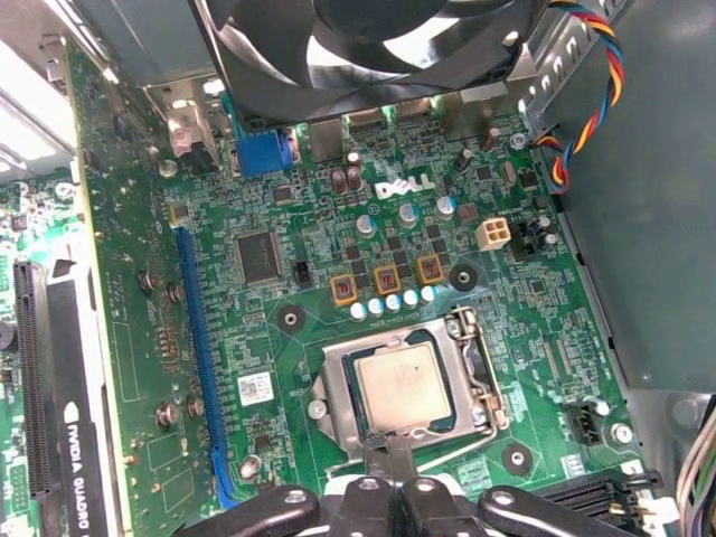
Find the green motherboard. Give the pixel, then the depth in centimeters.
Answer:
(369,239), 19.2 centimeters

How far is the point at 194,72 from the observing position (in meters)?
0.160

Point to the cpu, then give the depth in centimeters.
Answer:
[402,386], 17.2 centimeters

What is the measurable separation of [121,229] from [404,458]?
0.107 meters

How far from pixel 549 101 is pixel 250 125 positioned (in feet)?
0.435

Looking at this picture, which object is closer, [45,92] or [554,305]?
[45,92]

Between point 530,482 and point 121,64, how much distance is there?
0.214 meters

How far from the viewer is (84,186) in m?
0.117

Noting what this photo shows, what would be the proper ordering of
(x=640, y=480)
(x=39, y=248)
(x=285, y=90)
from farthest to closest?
(x=39, y=248) → (x=640, y=480) → (x=285, y=90)

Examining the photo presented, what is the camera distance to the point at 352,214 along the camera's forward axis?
194mm

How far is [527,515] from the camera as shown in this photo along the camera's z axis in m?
0.092

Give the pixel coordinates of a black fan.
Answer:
(369, 50)

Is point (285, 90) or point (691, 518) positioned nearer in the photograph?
point (285, 90)

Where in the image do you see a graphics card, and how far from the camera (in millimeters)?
(67,437), 106 millimeters

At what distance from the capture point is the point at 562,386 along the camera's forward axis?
0.180m

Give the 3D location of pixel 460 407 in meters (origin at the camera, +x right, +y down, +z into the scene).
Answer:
(0.040, 0.052, 0.172)

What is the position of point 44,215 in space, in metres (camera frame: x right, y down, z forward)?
(-0.137, -0.026, 0.190)

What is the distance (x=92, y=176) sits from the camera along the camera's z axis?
0.121 m

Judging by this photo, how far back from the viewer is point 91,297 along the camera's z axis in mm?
113

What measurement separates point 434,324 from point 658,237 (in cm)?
8.5

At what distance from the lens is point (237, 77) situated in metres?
0.123
